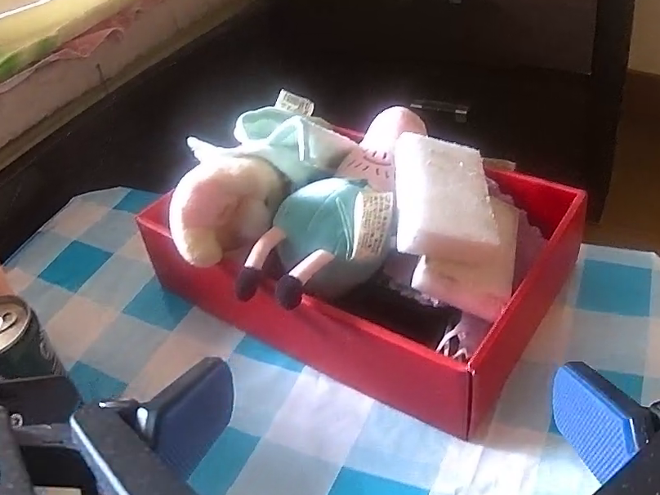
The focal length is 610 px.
Suppose a half-photo thumbnail must include the white sponge block at (443, 204). Which half, right or left, should it show?
Answer: right
Which side edge of the image is the white foam block at (479, 289) close to, left or right?
Answer: right
Would the white sponge block at (443, 204) be cut away before the middle if you cropped the photo bit by bit from its right side?
Answer: yes
